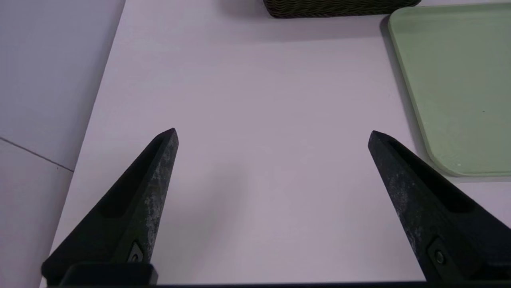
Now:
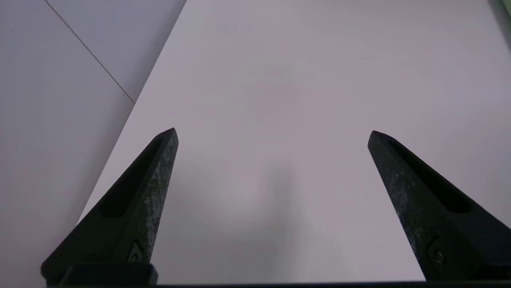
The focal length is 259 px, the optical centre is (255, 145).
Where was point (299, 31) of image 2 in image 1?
[232, 83]
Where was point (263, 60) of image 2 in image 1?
[200, 118]
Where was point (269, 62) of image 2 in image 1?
[206, 120]
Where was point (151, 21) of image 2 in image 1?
[79, 80]
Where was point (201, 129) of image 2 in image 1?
hidden
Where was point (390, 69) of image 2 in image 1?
[313, 123]
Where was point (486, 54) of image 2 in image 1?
[386, 106]
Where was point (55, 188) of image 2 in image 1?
out of view
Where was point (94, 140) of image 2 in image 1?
[37, 227]
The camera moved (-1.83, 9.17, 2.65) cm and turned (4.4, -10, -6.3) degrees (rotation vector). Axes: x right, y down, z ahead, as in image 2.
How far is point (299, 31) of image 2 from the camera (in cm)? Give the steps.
Match in image 1: (232, 83)
Lens distortion: small
With the camera's turn undone = (232, 83) rotated by (-4.4, 10, 6.3) degrees = (283, 104)
Parallax in y = 104 − 31 = 73 px
Pixels from centre = 104 − 145 = -41 px
Depth = (focal length × move down − pixels from centre × move ahead) / parallax = (259 × 9.17 − (-41) × 2.65) / 73 = (2375.03 − (-108.65)) / 73 = 2483.68 / 73 = 34.0 cm
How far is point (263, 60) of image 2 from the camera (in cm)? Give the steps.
Match in image 1: (200, 118)
Lens distortion: small
With the camera's turn undone = (200, 118) rotated by (-4.4, 10, 6.3) degrees = (248, 135)
Parallax in y = 135 − 60 = 75 px
Pixels from centre = 135 − 145 = -10 px
Depth = (focal length × move down − pixels from centre × move ahead) / parallax = (259 × 9.17 − (-10) × 2.65) / 75 = (2375.03 − (-26.5)) / 75 = 2401.53 / 75 = 32.0 cm
